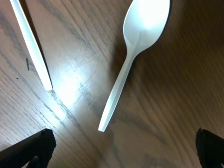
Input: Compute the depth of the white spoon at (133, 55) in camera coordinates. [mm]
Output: 159 mm from the camera.
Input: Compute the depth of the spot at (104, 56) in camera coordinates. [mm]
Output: Estimated at 163 mm.
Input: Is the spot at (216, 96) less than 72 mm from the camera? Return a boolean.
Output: false
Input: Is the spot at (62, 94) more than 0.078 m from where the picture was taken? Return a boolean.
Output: true
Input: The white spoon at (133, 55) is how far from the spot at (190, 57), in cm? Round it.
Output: 6 cm or so.
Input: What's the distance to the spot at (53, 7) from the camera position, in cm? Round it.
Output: The depth is 15 cm.
